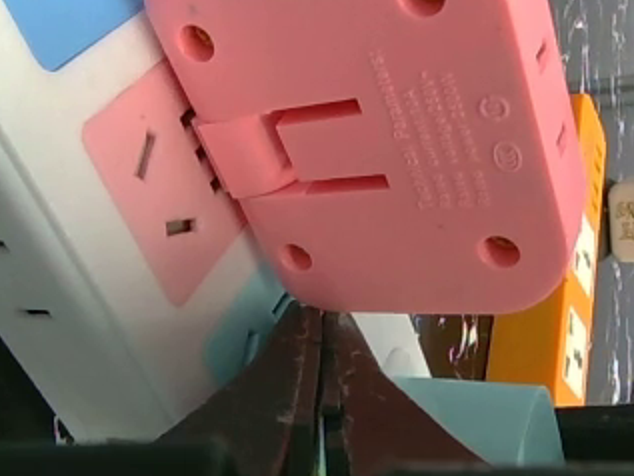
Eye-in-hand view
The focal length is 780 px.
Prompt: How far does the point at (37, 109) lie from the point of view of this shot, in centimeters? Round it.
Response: approximately 10 centimeters

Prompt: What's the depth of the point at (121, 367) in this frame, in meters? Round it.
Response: approximately 0.12 meters

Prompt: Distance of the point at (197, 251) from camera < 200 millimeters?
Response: yes

